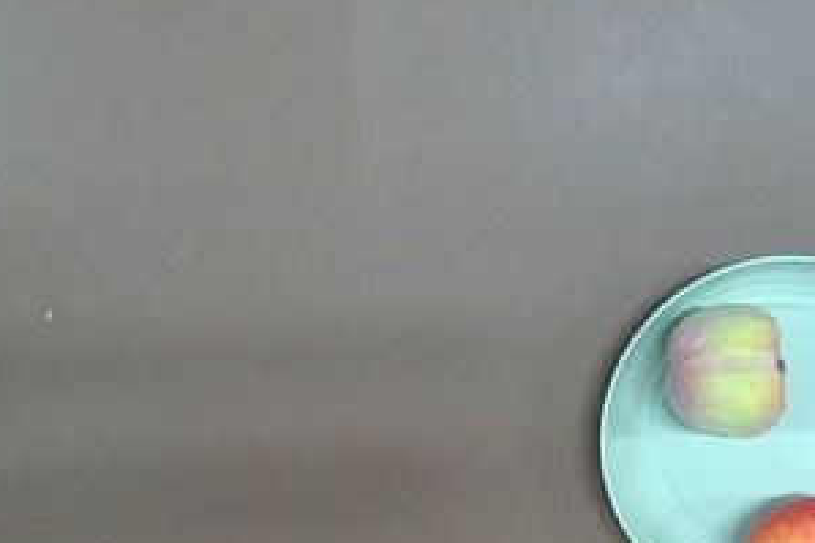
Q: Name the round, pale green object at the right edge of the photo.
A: It is a plate.
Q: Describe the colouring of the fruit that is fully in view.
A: It is yellow-green with a pinkish blush.
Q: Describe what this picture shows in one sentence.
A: A pale green plate holding a yellow and pink fruit that looks like a peach, plus part of a red-orange fruit, sits at the right edge of a plain grey-brown surface.
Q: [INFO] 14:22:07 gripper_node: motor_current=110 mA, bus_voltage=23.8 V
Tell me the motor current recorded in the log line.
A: The motor current recorded is 110 mA.
Q: Quick one: is the peach at (723,372) under 5 cm wide? Return a boolean.
A: False
